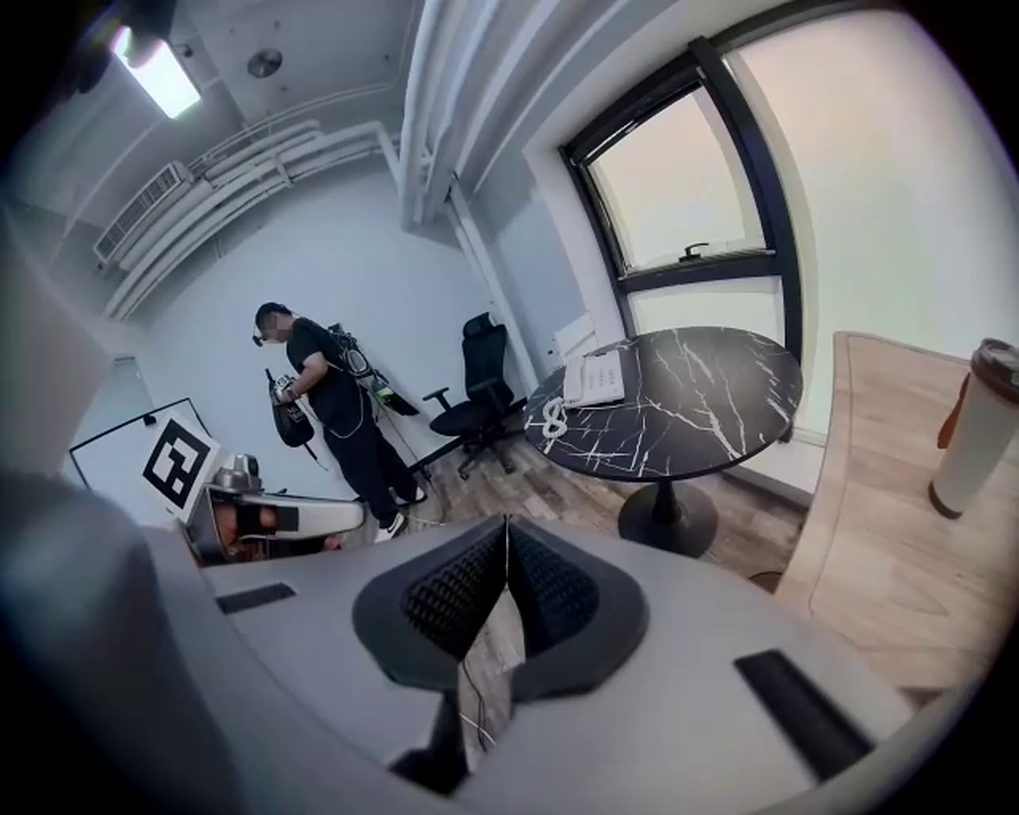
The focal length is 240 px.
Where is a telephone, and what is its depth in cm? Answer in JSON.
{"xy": [593, 381], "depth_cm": 65.7}
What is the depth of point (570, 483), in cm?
137.2
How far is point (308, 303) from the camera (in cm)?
147.7
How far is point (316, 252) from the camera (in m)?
1.414
